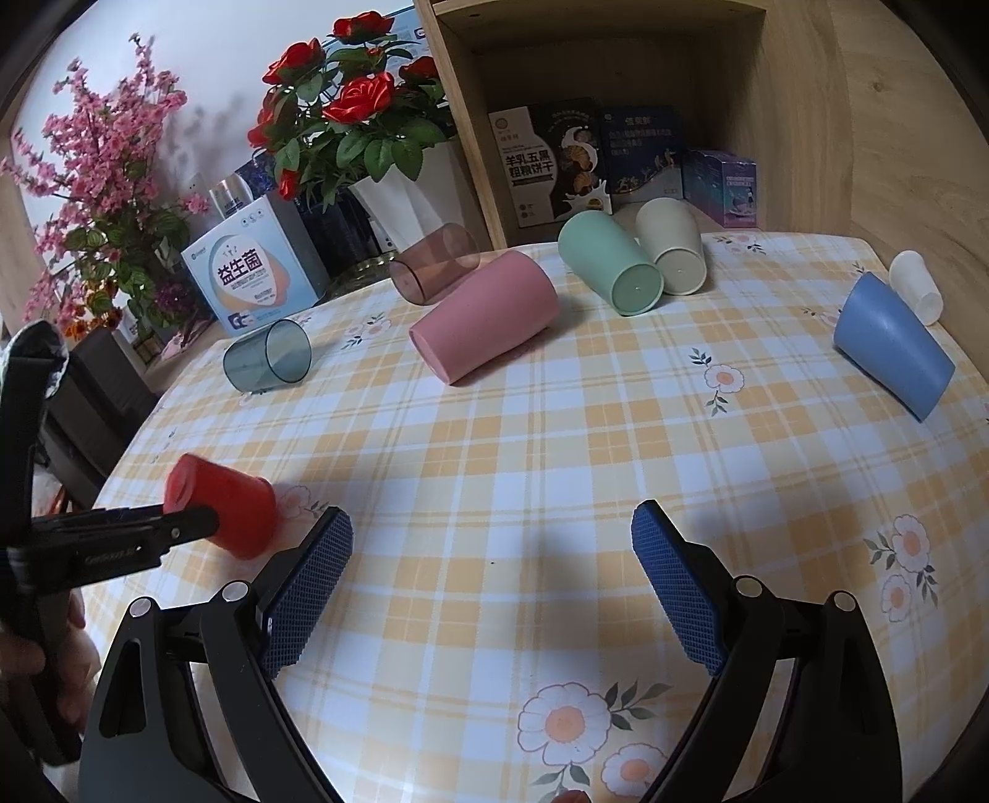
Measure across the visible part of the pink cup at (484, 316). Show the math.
True span ~ 6.3 cm
Edge pixels: (461, 283), (508, 350)
Apparent span = sqrt((508 - 461)**2 + (350 - 283)**2) = 82 px
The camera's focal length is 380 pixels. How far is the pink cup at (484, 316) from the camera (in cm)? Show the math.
Distance = focal length * true span / apparent span = 380 * 6.3 / 82 = 29.2 cm
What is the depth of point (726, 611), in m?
0.06
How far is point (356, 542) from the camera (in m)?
0.21
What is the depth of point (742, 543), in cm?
15.0
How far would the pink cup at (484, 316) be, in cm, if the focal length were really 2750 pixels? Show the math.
Distance = focal length * true span / apparent span = 2750 * 6.3 / 82 = 211.3 cm
